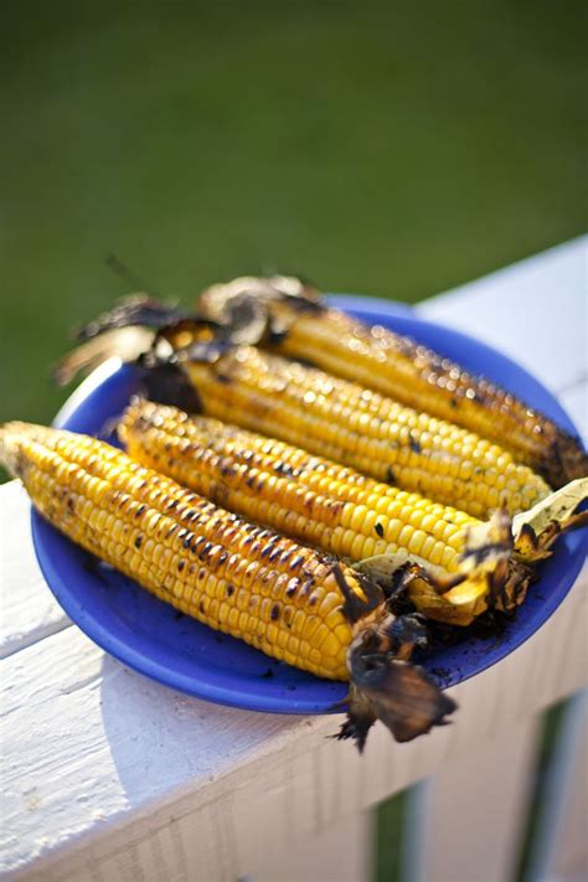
[request] Please give distance of the corn cob at pixel (334, 421) from the glossy buttered corn at pixel (309, 501).
A. 5.5 cm
B. 11.5 cm
[reply] A.
[request] I'd like the distance from the camera to the glossy buttered corn at pixel (309, 501).
A. 96.3 cm
B. 30.2 cm
C. 53.9 cm
[reply] C.
[request] Estimate the camera's range to the spot at (385, 625).
A. 26.8 cm
B. 48.6 cm
C. 88.4 cm
D. 14.7 cm
[reply] B.
[request] The spot at (271, 618) or the corn cob at pixel (334, 421), which one's closer?
A. the corn cob at pixel (334, 421)
B. the spot at (271, 618)
[reply] B.
